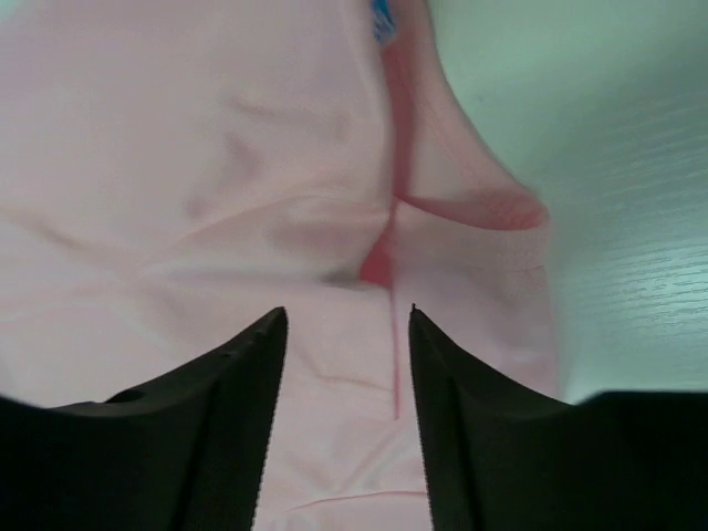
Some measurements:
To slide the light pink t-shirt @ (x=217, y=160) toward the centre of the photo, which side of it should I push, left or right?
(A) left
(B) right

A

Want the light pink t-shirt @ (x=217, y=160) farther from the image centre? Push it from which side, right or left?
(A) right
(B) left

A

